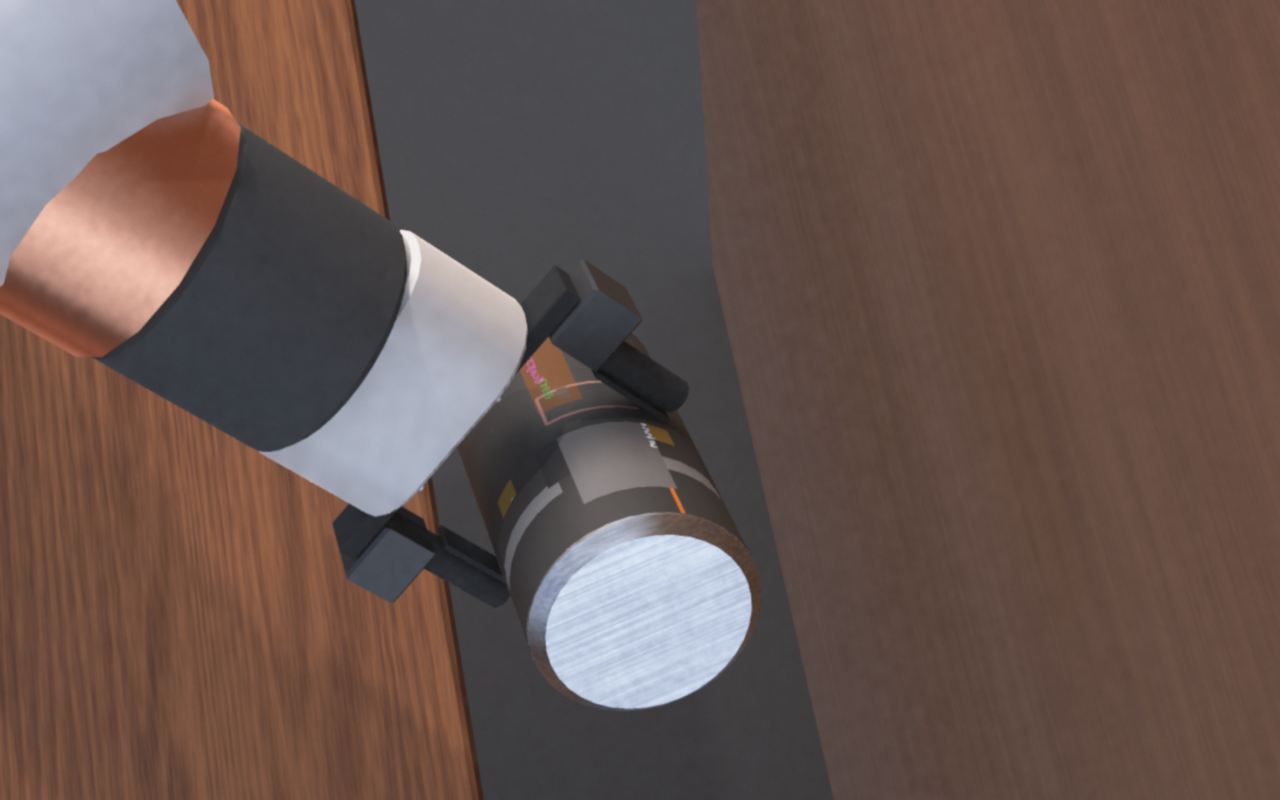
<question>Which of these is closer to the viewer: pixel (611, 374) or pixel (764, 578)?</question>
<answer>pixel (611, 374)</answer>
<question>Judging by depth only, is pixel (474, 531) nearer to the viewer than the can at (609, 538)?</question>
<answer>No.</answer>
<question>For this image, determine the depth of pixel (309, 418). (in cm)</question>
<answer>64.6</answer>
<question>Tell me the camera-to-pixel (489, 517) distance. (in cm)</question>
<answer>71.4</answer>
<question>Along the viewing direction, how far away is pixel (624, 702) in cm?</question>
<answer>68.9</answer>
